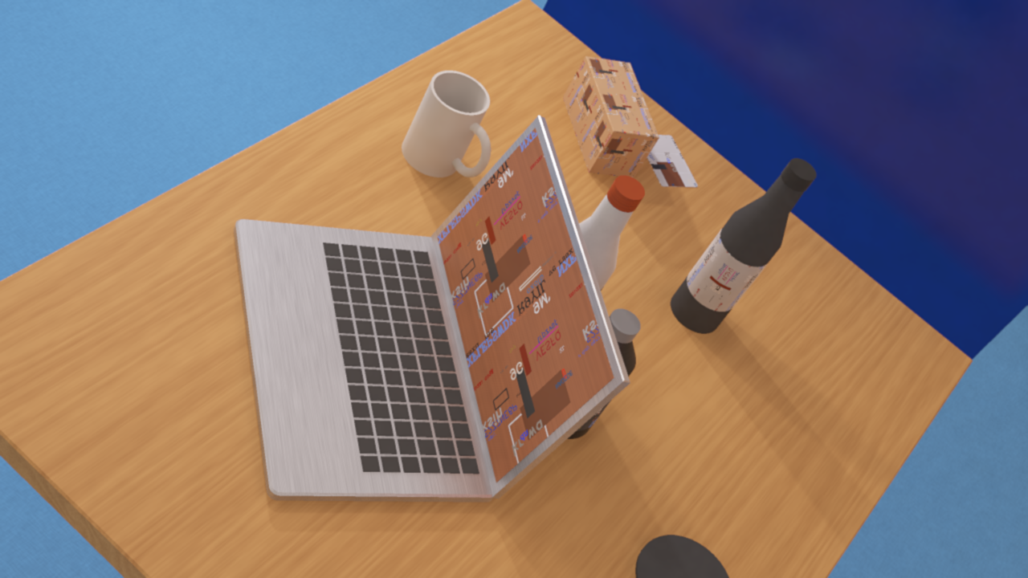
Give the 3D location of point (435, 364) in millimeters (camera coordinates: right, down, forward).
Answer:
(-74, 71, 1318)

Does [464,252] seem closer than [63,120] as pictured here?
Yes

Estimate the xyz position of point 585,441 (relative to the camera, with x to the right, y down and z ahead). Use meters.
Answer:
(0.070, 0.148, 1.346)

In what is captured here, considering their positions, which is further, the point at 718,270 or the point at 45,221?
the point at 45,221

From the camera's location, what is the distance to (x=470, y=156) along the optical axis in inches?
61.04

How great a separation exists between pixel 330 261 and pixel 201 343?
166 millimetres

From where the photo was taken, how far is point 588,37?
1895 mm

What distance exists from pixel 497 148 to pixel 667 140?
0.816 ft

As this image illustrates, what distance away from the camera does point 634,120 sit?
1592 mm

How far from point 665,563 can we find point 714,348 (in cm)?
30.1

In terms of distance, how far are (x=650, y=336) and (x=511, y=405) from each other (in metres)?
0.27

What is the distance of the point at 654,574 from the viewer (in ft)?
4.16

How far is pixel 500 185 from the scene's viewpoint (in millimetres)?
1345

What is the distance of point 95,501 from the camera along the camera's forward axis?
1.11 metres

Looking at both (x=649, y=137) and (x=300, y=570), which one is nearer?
(x=300, y=570)

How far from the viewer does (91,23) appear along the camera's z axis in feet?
8.30

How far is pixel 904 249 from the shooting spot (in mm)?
1767
